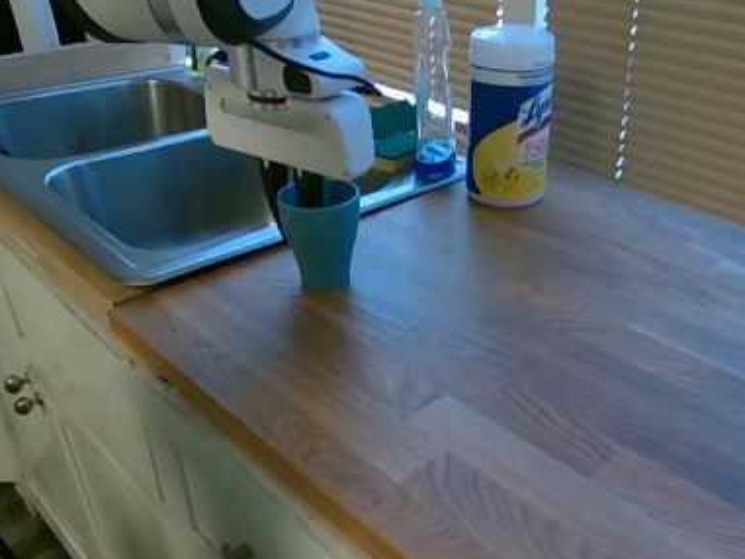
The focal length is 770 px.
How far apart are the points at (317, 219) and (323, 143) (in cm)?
10.5
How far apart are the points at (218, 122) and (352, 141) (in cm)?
18.0
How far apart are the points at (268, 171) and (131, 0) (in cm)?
22.4
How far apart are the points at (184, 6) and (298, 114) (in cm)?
15.9
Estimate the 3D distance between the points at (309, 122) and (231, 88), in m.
0.101
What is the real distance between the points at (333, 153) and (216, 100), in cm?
15.8
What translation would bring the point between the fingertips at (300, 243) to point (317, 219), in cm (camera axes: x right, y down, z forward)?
2.4, -2.1, -2.9
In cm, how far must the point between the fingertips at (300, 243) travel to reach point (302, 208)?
5.5
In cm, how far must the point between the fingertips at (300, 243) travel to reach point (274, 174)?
8.0
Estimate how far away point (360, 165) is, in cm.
70.7
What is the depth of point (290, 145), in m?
0.734
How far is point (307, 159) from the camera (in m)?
0.727
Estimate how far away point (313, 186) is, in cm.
76.0
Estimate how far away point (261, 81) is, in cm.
68.5
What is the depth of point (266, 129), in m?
0.744
